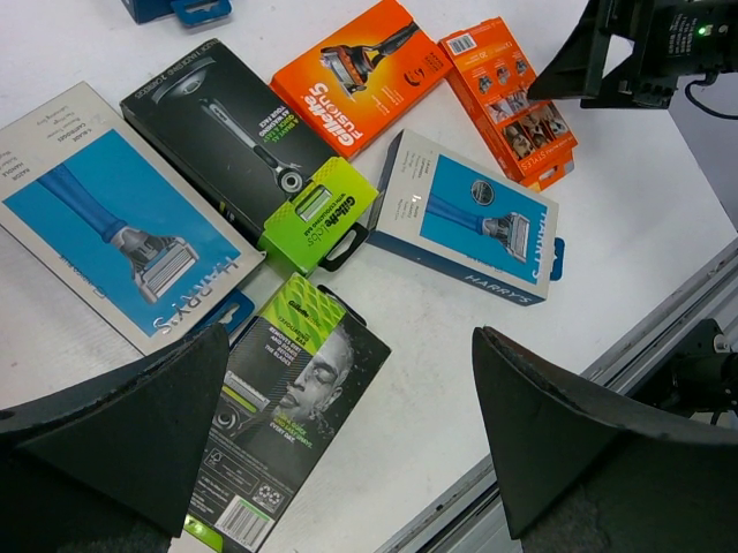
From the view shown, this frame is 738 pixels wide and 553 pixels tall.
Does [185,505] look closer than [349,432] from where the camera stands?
Yes

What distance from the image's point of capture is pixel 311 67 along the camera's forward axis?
16.45 inches

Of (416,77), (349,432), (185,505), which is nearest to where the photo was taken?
(185,505)

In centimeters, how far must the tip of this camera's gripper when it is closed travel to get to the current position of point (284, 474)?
20.3

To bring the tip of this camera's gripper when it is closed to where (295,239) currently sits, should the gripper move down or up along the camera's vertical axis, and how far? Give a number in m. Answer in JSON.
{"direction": "up", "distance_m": 0.050}

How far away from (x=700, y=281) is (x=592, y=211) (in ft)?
0.638

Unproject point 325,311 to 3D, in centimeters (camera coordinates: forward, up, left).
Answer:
(34.2, -2.2, 3.1)

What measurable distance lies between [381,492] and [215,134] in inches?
12.64

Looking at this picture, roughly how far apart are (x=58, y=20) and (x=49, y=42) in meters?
0.022

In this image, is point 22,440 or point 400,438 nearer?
point 22,440

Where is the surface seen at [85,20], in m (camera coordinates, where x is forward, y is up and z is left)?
(0.378, 0.221, 0.237)

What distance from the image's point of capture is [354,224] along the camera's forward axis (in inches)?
15.45

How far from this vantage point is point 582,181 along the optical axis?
549mm

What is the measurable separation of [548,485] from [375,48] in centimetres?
45.1

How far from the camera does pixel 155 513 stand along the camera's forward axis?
0.321 feet

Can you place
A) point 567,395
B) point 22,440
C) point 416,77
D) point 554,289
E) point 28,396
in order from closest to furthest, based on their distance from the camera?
point 22,440 → point 567,395 → point 28,396 → point 416,77 → point 554,289

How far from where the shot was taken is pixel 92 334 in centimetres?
33.2

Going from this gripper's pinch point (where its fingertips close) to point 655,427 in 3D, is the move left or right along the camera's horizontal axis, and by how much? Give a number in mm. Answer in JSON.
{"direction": "right", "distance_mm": 49}

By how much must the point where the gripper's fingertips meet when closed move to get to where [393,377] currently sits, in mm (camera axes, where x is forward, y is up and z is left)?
(261, -69, -30)

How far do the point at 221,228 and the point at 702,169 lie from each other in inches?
27.40

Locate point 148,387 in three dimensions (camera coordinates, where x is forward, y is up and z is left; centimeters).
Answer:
(9.4, -2.2, 4.6)

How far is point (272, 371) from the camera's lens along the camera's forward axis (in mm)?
320

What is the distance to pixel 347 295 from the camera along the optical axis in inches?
16.16

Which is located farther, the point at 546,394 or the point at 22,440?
the point at 546,394

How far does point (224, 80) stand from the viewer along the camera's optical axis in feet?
1.157

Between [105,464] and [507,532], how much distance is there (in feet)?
1.422

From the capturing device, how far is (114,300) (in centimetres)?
31.3
